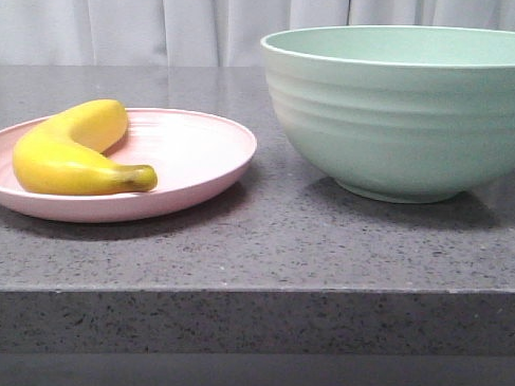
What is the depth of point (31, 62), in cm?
84.4
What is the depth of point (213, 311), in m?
0.256
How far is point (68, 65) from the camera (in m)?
0.854
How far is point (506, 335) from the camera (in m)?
0.260
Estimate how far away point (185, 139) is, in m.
0.445
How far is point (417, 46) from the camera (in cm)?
42.8
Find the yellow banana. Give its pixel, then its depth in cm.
(65, 154), 28.5 cm
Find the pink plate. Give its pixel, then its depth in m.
(196, 152), 0.429 m
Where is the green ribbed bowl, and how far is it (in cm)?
(391, 114), 27.0 cm
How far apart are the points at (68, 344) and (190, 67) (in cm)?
64.6
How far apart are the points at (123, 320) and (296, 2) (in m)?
0.677
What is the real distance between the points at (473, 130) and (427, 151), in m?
0.024
